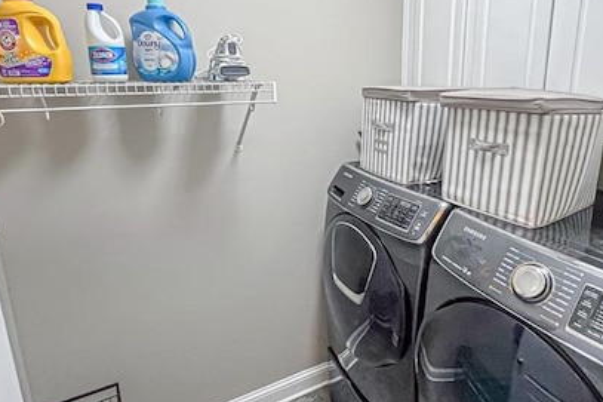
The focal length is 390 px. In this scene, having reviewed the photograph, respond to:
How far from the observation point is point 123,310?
1.53 meters

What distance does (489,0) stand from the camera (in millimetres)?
1224

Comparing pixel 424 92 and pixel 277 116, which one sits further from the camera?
pixel 277 116

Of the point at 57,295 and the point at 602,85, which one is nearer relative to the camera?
the point at 602,85

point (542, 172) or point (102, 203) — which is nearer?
point (542, 172)

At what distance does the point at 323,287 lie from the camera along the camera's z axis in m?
1.77

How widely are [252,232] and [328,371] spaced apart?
848mm

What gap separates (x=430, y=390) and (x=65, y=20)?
1490 millimetres

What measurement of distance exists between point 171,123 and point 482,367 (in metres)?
1.20

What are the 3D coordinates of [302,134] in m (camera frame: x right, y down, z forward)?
(0.01, -0.28, 1.61)

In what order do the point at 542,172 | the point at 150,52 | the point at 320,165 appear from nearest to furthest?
the point at 542,172
the point at 150,52
the point at 320,165

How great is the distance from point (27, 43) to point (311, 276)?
131cm

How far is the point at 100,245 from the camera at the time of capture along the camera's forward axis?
142 cm

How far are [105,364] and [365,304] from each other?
0.97 meters

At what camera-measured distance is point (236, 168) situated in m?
1.54

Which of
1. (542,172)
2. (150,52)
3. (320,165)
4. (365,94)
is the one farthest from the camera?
(320,165)

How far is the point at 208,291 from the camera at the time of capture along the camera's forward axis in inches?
64.6

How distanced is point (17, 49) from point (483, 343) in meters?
1.32

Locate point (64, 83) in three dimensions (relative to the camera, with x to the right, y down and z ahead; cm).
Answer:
(-61, -31, 107)

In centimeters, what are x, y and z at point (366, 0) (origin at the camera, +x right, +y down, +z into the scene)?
(28, -85, 155)

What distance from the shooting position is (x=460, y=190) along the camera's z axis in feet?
3.44

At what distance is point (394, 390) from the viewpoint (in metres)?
1.29

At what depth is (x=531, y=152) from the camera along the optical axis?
2.85ft
